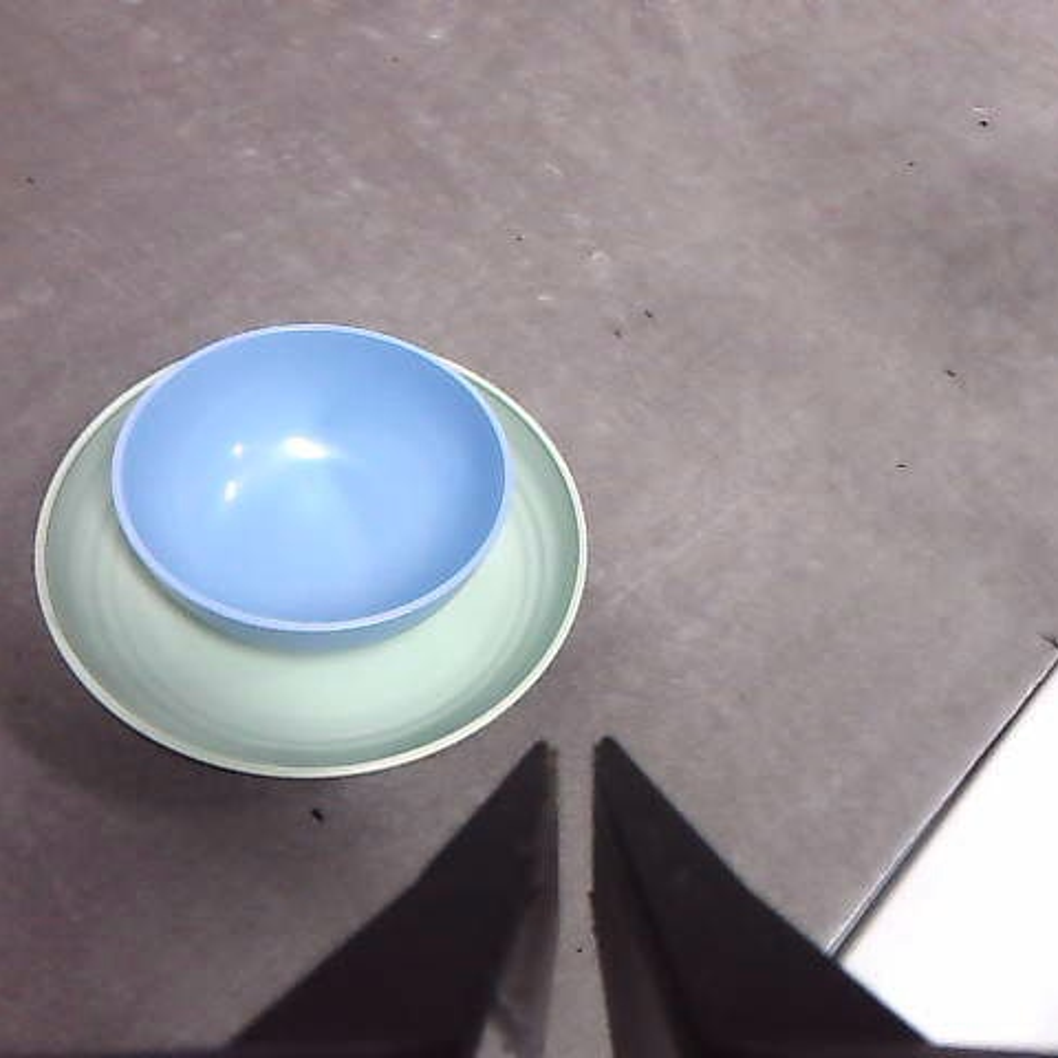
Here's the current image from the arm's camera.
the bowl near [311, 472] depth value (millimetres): 395
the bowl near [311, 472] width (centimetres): 13.3
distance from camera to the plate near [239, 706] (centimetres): 33.4
